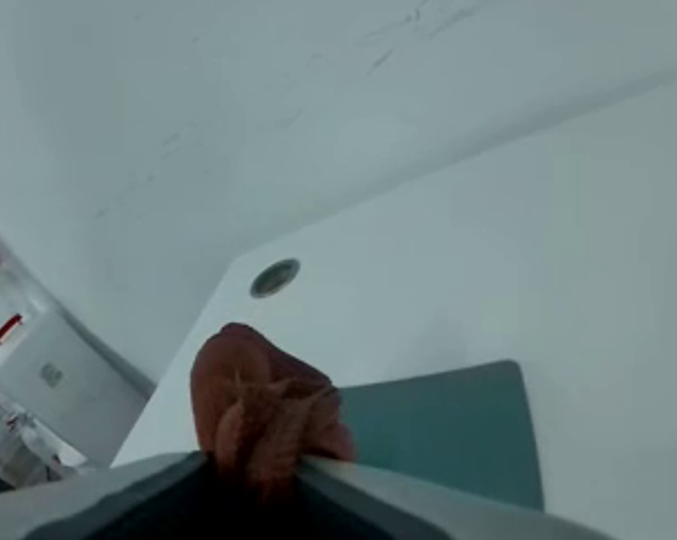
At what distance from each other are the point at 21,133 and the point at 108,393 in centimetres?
84.1

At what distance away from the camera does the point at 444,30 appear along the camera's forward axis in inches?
14.06

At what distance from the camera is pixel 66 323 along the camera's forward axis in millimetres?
827

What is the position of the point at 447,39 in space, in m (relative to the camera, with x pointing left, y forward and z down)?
(-0.137, 0.362, -0.260)

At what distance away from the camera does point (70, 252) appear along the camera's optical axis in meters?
0.650

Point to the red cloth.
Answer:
(265, 395)

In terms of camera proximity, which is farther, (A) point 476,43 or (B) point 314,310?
(A) point 476,43

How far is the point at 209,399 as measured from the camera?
0.115m

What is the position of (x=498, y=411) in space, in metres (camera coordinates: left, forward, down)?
(-0.080, 0.158, 0.065)

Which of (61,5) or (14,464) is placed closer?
(61,5)

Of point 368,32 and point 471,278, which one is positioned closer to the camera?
point 471,278

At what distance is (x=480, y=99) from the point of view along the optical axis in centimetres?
39.5

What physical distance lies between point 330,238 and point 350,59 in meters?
0.219

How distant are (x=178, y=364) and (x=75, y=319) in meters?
0.791

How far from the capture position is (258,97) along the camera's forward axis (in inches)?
16.59

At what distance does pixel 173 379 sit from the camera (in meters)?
0.319

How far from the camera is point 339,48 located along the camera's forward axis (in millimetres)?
379

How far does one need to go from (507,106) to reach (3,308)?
126.8cm
